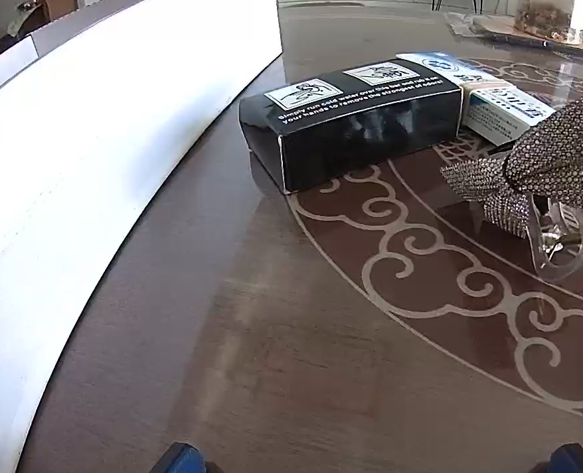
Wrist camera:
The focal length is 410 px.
From where the picture was taken, the point at (120,262) is about 18.4 cm away.
Of the two, the point at (511,86) and the point at (488,456), the farther is the point at (511,86).
As the crow flies, the point at (488,456) to the point at (159,70) is 23.0 cm.
Seen from the camera, the point at (313,125) lies at a depth of 17.5 cm.
The camera is separated from the point at (159,70) by 20.4 cm.
The straight-line distance between the point at (120,262) and the point at (511,86) is 23.1 cm.
Straight-line distance, the point at (207,75) to the point at (230,460): 22.7 cm.
The camera's distance to the point at (207,75) comes out to 25.1 cm.
